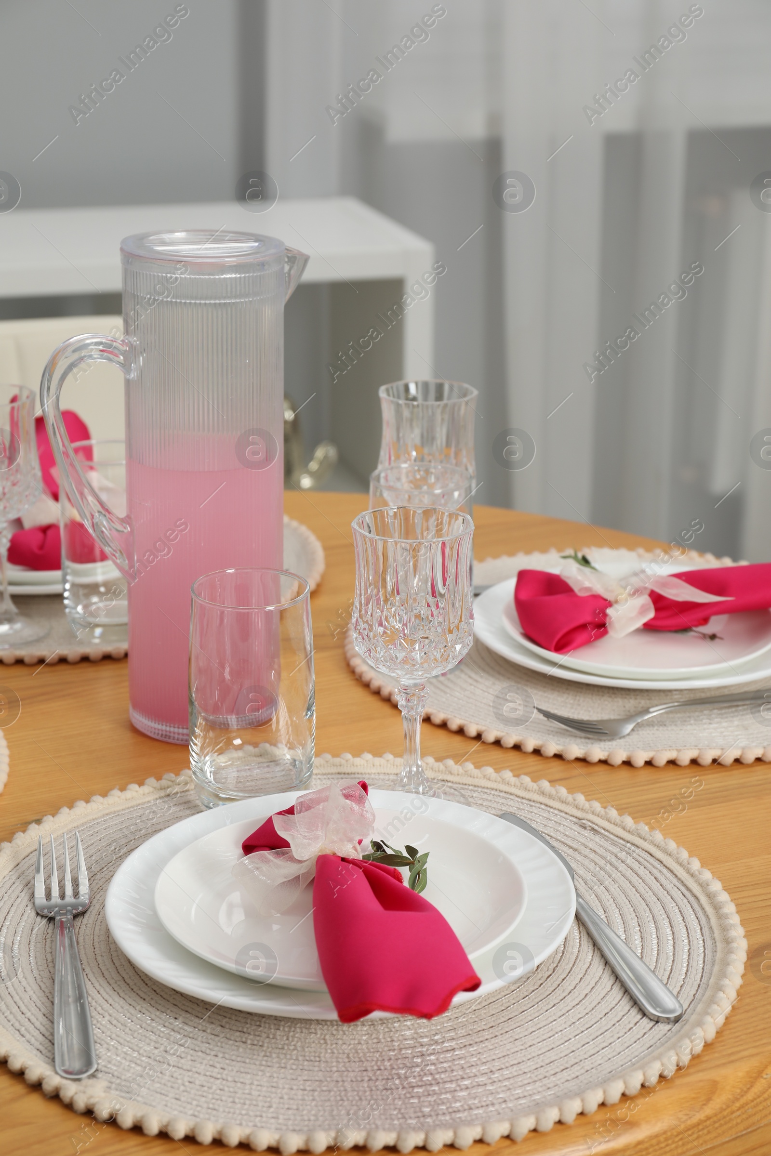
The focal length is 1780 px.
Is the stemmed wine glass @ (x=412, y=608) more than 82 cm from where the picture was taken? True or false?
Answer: True
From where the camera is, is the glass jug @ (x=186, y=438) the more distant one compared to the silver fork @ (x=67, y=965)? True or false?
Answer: True
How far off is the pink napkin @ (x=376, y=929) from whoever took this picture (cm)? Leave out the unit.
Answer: 88.7
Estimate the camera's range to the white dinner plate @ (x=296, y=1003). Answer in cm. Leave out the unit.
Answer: 88.8
